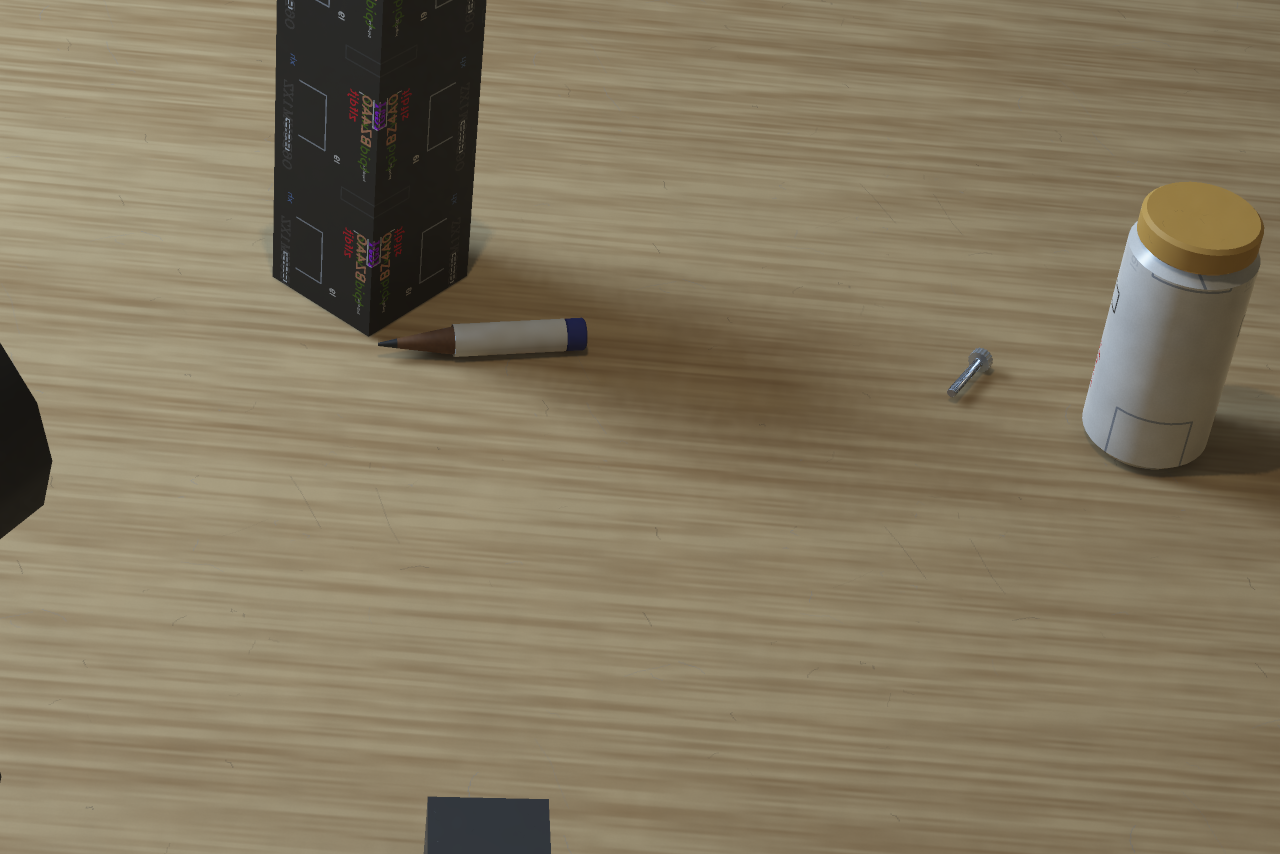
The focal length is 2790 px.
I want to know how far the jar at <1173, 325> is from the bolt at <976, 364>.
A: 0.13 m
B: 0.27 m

A

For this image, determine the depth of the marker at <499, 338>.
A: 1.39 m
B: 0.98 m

A

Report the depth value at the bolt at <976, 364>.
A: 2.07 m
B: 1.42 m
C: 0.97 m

B

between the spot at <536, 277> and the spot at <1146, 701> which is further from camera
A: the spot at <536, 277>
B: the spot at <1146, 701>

A

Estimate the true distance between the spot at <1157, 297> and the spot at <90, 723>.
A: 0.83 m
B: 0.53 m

B

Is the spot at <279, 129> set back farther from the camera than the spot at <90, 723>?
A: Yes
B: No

A

